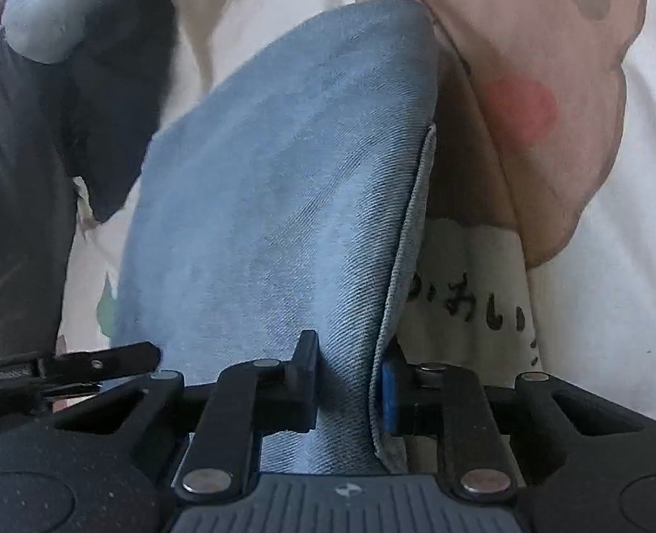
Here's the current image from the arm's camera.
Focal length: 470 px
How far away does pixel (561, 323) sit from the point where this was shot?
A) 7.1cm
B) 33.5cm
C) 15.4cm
C
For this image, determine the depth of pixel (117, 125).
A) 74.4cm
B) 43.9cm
B
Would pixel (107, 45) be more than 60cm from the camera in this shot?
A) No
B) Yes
A
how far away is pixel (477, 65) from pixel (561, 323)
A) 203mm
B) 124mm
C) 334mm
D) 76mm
B
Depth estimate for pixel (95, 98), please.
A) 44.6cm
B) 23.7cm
A
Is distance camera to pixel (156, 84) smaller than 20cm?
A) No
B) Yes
A
